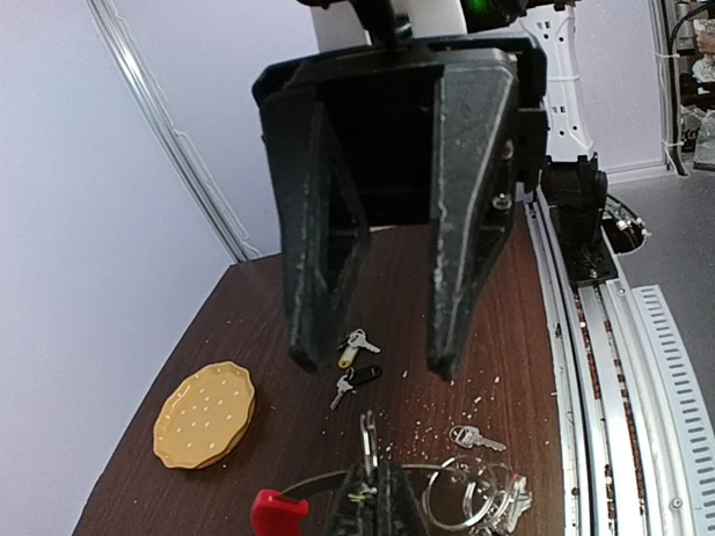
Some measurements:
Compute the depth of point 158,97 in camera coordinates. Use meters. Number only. 0.764
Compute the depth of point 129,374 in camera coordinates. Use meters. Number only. 0.639
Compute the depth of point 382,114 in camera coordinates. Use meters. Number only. 0.110
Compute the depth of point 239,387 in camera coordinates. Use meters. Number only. 0.558
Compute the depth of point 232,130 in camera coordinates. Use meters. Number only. 0.791
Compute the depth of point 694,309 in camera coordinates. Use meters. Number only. 0.341
